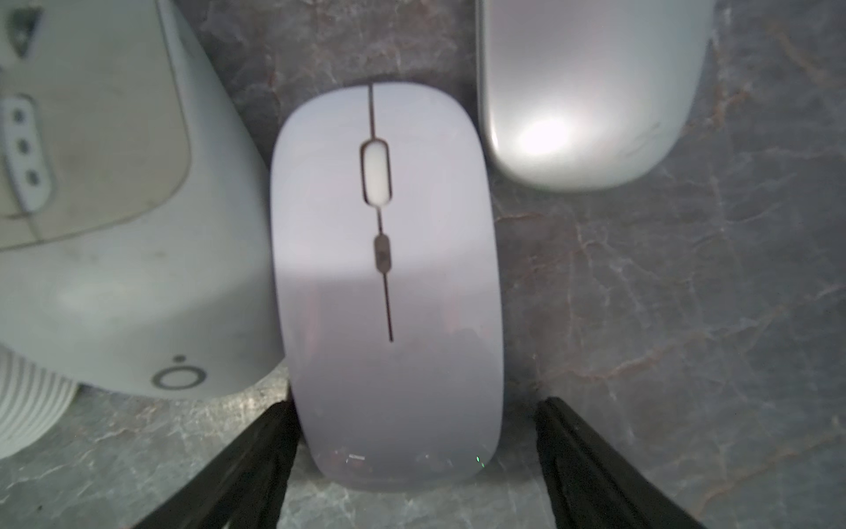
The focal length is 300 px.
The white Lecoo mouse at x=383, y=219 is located 6.4 centimeters from the end effector's fingertips.
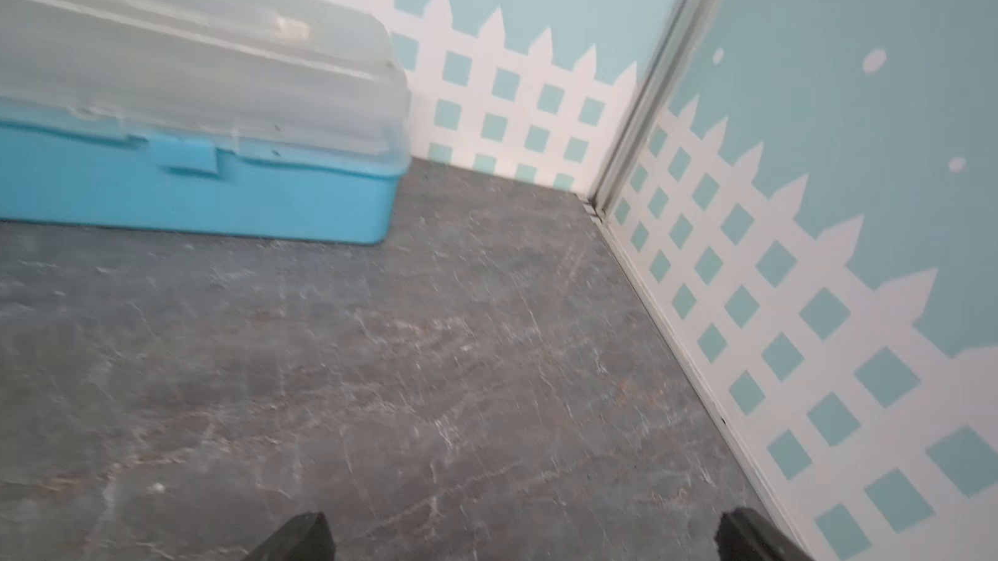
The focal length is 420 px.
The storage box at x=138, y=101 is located 30.9 centimeters from the end effector's fingertips.
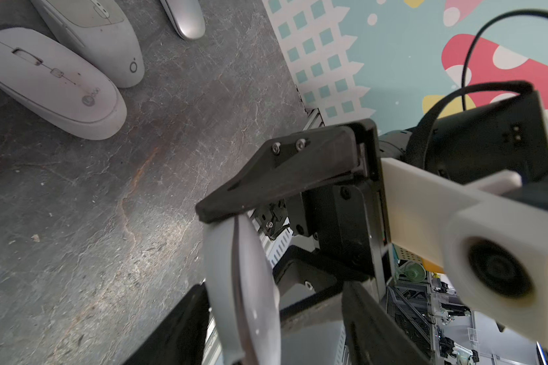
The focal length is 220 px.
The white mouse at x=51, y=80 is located 23.5 centimeters from the end effector's fingertips.
